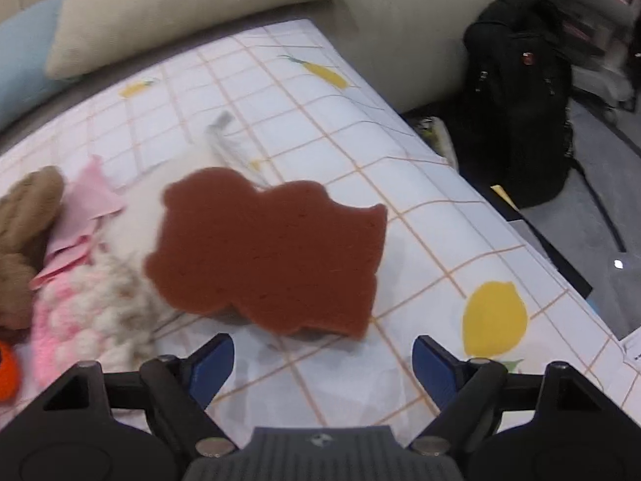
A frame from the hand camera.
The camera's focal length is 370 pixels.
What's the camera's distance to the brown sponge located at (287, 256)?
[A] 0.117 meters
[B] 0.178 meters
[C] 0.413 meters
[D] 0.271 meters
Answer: [B] 0.178 meters
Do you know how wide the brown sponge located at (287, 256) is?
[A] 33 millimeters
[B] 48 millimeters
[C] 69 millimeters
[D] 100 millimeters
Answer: [C] 69 millimeters
